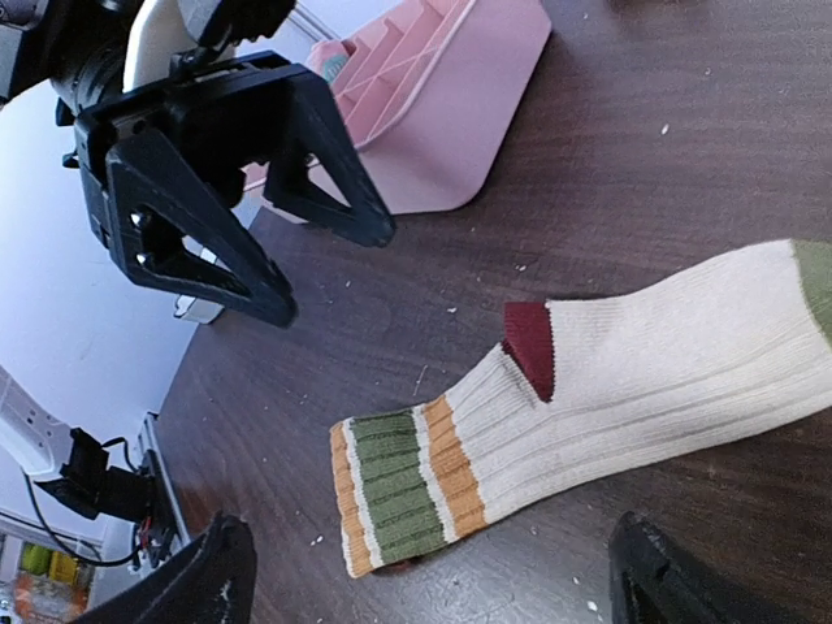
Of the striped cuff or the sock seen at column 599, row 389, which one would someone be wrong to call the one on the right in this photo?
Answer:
the striped cuff
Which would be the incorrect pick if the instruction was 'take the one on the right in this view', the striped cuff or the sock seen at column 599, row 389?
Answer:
the striped cuff
